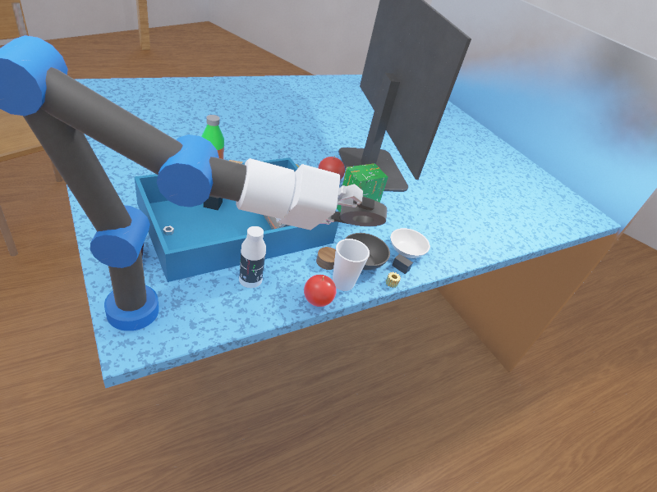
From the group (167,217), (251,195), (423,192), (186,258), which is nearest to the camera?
(251,195)

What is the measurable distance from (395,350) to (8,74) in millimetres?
1618

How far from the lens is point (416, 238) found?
110.0 cm

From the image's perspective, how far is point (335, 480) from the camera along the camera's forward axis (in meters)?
1.420

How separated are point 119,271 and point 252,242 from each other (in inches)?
9.18

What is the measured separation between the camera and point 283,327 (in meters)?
0.854

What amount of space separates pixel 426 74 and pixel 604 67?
0.685 m

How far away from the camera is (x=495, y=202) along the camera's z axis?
1329mm

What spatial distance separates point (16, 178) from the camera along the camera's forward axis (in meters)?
2.202

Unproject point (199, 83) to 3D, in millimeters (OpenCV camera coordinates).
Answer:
(-447, -567, 1561)

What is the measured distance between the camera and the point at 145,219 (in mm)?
705

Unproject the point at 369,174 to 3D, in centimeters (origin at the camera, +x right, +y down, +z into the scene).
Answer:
(9.7, -17.2, 107.1)

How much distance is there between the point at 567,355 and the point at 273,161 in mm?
1644

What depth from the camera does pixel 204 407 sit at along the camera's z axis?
4.988ft

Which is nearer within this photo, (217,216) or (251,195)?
(251,195)

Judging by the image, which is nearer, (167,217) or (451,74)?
(451,74)

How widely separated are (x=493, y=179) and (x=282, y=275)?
836 millimetres

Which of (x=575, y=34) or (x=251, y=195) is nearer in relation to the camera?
(x=251, y=195)

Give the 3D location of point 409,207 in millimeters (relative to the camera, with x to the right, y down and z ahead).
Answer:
(221, -107, 1228)

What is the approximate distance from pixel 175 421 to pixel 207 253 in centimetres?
85.3

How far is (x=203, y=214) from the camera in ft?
3.418

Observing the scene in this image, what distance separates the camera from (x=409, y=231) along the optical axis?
43.36 inches

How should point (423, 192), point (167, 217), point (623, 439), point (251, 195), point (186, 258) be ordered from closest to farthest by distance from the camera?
1. point (251, 195)
2. point (186, 258)
3. point (167, 217)
4. point (423, 192)
5. point (623, 439)
